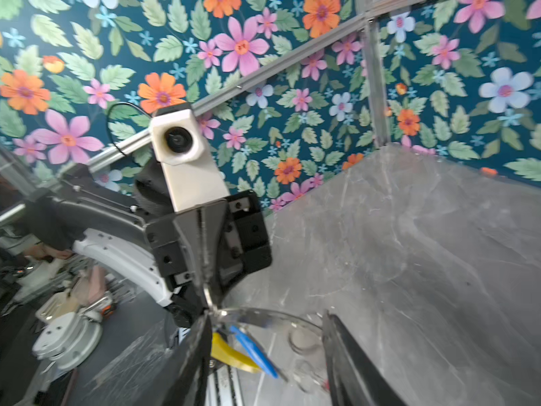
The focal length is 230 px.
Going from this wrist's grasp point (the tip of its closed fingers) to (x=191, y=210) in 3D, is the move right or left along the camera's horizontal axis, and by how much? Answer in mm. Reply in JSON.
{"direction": "left", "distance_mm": 63}

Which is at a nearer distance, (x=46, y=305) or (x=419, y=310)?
(x=419, y=310)

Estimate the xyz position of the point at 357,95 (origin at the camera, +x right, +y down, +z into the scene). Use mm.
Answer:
(303, -354, 793)

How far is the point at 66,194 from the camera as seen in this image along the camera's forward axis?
1.069 ft

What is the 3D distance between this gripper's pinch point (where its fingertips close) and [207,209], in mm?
106

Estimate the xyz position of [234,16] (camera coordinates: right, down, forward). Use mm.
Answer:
(-95, -460, 581)

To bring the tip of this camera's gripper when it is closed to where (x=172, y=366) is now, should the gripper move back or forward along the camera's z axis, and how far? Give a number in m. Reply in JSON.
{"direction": "back", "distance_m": 0.023}

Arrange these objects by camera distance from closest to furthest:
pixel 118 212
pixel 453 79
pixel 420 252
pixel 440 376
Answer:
1. pixel 118 212
2. pixel 440 376
3. pixel 420 252
4. pixel 453 79

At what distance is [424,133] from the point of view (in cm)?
71.3

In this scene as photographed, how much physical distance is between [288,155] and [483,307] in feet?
1.962

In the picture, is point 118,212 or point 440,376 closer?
point 118,212

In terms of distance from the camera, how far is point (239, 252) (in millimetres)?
200

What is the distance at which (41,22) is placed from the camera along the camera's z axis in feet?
1.549

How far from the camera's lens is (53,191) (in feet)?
1.068

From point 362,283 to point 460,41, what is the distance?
55.1 centimetres

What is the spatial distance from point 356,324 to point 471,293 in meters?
0.199

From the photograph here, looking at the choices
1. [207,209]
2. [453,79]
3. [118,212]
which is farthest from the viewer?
[453,79]

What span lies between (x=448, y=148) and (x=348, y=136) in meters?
0.302

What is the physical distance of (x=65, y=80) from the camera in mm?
522

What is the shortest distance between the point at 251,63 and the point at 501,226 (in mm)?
686

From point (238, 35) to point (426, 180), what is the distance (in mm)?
631

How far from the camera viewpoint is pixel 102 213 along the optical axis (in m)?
0.318

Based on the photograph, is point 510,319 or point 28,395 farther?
point 28,395

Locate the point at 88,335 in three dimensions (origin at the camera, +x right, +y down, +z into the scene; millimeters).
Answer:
(-507, 345, 634)

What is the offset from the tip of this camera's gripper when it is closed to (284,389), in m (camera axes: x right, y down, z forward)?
(0.026, 0.254, 0.308)

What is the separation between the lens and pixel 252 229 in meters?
0.218

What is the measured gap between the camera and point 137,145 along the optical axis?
1.999 feet
